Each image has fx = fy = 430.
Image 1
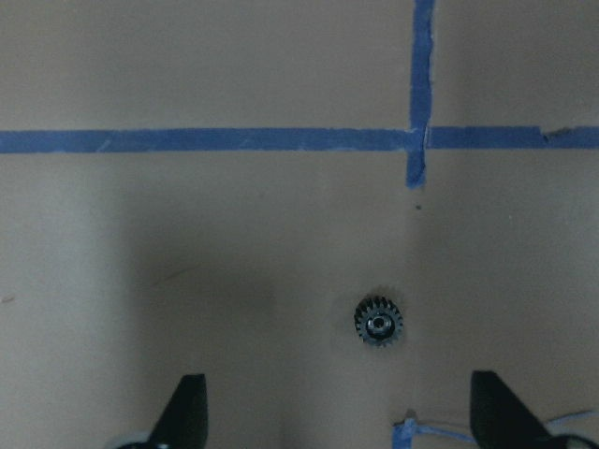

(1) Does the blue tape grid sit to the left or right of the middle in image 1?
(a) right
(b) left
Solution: a
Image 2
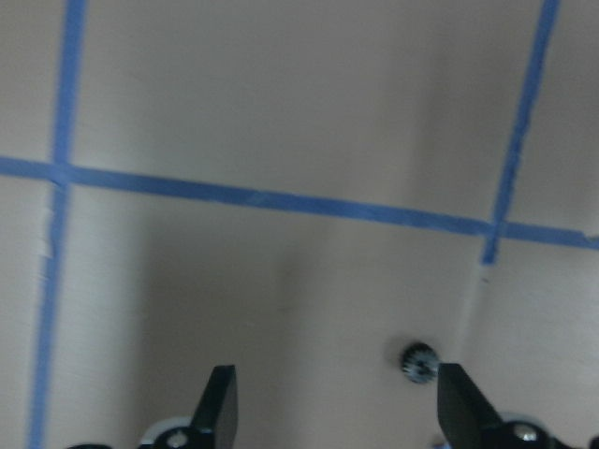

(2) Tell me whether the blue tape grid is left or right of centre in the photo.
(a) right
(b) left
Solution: b
